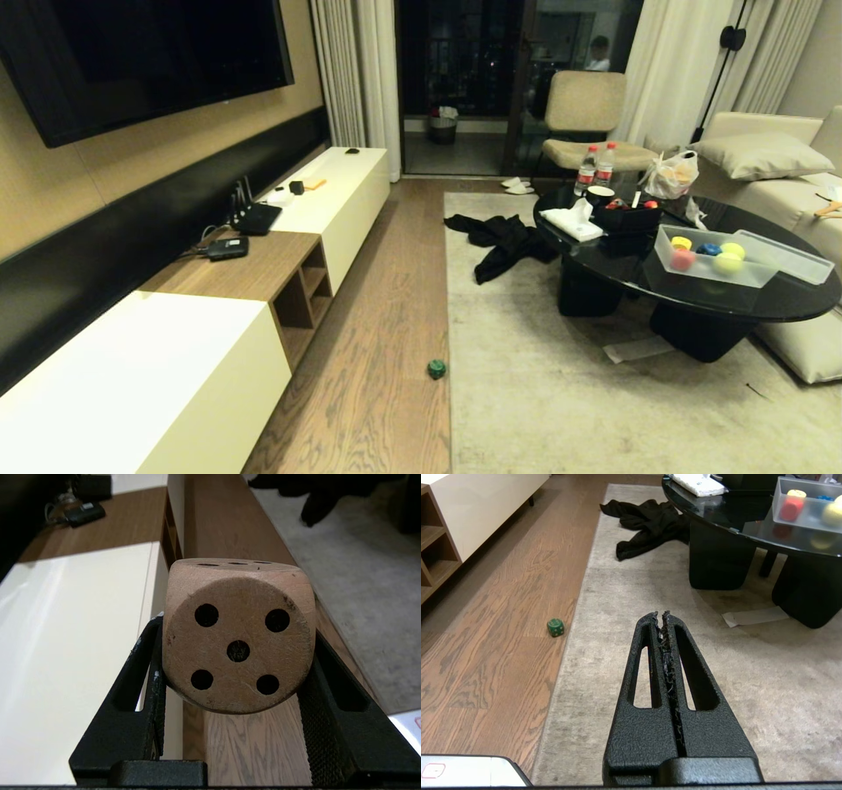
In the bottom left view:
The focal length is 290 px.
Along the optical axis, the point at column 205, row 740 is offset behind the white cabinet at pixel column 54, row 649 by twenty-nine centimetres.
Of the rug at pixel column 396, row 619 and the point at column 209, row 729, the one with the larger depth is the rug at pixel column 396, row 619.
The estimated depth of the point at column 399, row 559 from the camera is one hundred fourteen centimetres.
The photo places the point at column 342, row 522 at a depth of one hundred thirty-nine centimetres.
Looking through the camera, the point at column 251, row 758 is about seventy-one centimetres away.
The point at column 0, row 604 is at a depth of fifty-seven centimetres.
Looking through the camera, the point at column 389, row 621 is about ninety-four centimetres away.
